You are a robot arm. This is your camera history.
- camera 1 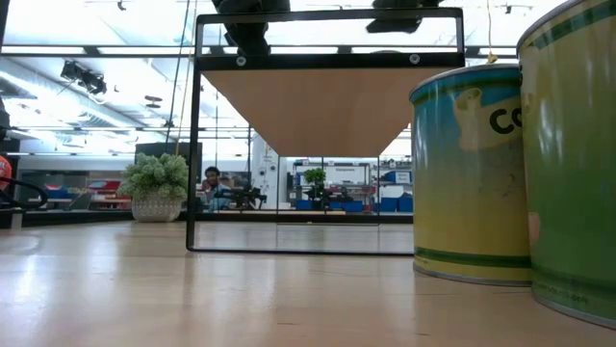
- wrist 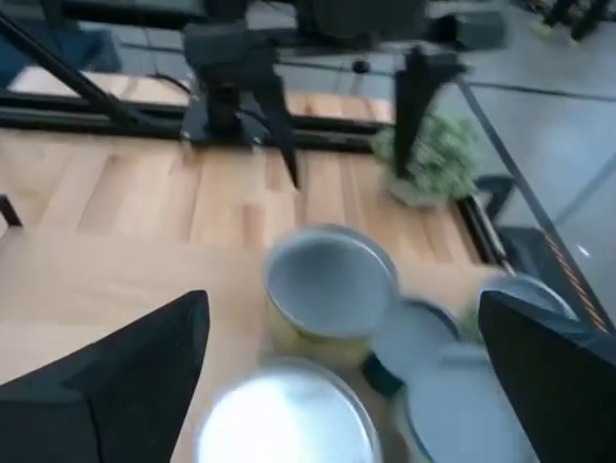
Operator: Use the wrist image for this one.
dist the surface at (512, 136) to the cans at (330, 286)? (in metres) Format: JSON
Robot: {"result_m": 2.596}
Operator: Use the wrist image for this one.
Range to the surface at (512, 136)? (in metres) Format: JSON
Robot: {"result_m": 2.441}
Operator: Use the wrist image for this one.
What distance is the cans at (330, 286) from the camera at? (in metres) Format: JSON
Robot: {"result_m": 0.212}
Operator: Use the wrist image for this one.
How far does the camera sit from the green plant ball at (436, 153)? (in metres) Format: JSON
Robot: {"result_m": 0.528}
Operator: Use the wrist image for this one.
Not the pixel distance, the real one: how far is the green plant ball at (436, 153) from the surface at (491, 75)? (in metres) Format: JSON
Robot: {"result_m": 2.844}
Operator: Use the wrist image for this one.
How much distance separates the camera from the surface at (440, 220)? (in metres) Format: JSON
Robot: {"result_m": 0.611}
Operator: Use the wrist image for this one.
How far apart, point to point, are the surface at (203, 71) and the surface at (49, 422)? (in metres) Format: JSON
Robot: {"result_m": 0.207}
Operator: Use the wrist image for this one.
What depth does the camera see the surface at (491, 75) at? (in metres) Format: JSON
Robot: {"result_m": 2.936}
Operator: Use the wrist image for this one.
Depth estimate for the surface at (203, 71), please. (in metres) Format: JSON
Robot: {"result_m": 0.225}
